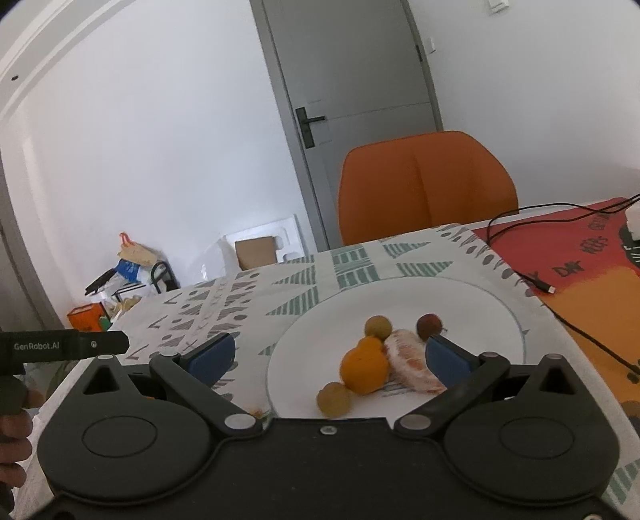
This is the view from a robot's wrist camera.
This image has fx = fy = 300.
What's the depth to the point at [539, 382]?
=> 0.062 m.
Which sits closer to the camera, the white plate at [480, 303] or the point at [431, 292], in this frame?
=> The white plate at [480, 303] is closest.
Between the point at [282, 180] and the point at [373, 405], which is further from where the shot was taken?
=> I think the point at [282, 180].
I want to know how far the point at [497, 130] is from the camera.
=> Somewhere near 0.971 m.
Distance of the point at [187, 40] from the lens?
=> The depth is 1.237 m.
